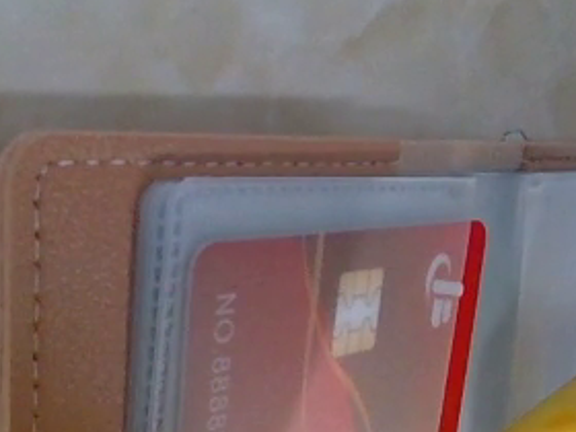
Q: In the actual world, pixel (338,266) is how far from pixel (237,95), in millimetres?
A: 24 mm
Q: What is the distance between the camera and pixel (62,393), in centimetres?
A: 7.7 cm
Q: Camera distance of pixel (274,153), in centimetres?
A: 9.9 cm
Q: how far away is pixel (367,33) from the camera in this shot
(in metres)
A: 0.118 m
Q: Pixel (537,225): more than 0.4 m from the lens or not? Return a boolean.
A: false
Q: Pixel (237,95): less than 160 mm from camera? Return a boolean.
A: true
